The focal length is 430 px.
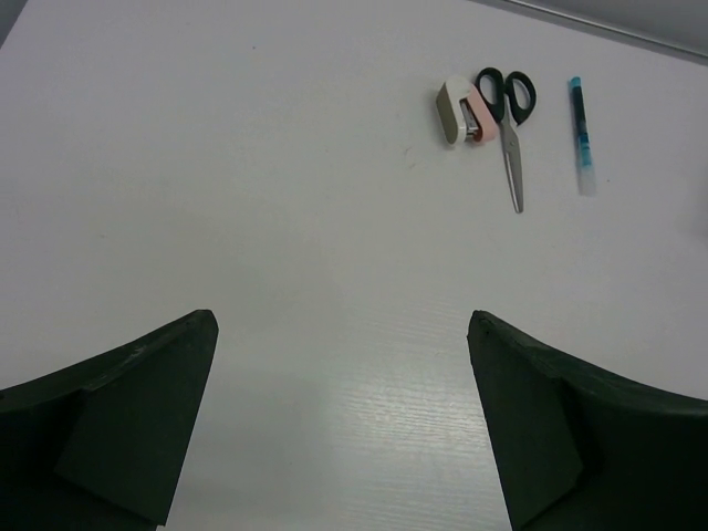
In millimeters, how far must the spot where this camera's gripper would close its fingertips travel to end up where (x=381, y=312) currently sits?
186

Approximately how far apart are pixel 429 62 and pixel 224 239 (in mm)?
273

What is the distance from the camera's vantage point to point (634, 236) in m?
0.40

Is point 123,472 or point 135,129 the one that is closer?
point 123,472

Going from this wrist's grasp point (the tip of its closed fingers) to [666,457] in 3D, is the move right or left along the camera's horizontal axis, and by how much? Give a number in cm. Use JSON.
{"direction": "right", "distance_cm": 4.6}

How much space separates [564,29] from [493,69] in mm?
134

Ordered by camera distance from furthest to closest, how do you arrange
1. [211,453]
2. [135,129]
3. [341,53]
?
1. [341,53]
2. [135,129]
3. [211,453]

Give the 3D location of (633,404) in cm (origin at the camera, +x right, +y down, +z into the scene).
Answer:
(4.3, 2.1, 6.6)

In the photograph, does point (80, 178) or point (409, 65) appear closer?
point (80, 178)

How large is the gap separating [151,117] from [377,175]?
19.4cm

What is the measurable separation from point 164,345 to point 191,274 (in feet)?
0.72

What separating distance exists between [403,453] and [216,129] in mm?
294

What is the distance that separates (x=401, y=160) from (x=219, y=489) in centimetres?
29.1

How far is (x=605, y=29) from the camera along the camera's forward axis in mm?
527

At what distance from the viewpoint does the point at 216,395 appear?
0.29 meters

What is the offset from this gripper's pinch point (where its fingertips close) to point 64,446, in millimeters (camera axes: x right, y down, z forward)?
(-45, 14, -76)

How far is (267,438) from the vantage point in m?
0.29

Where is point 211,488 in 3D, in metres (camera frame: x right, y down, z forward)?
(-0.092, 0.138, 0.272)

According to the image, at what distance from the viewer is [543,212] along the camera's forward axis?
1.291 feet

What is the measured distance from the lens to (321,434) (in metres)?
0.29

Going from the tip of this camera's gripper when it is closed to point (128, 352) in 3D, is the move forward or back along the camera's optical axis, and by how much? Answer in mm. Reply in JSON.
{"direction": "back", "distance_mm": 47}

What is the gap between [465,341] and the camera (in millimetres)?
337

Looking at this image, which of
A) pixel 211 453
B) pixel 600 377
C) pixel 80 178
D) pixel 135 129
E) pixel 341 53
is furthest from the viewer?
pixel 341 53

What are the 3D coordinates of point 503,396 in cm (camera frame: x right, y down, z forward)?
(3.9, 3.3, 11.4)

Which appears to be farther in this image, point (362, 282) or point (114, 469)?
point (362, 282)

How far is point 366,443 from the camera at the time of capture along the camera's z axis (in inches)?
11.75

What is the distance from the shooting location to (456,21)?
0.46 m
